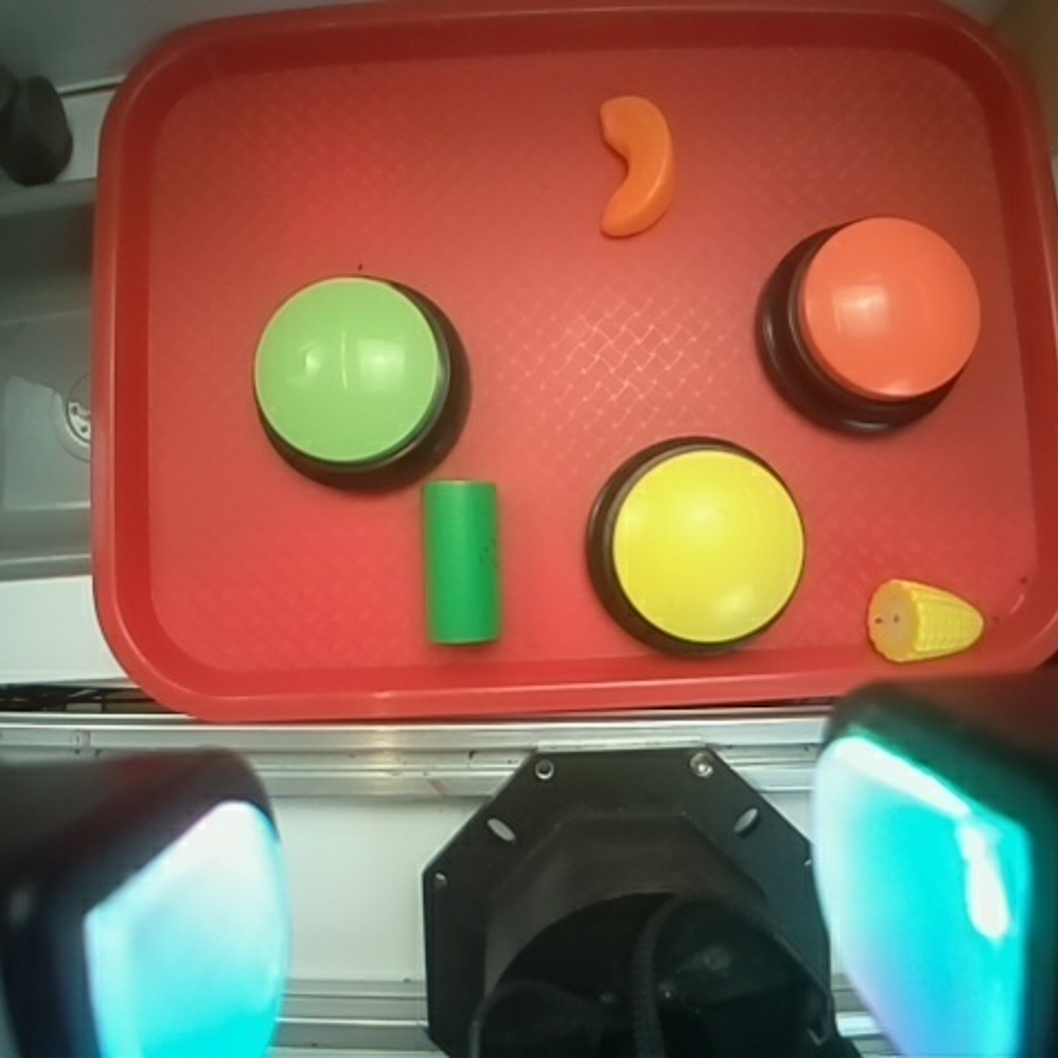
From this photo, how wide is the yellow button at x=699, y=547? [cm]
7.4
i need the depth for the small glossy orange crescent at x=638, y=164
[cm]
30.2
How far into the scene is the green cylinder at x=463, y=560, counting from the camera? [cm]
28.0
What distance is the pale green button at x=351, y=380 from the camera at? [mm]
281
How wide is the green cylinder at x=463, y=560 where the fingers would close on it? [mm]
28
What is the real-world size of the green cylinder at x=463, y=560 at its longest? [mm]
63
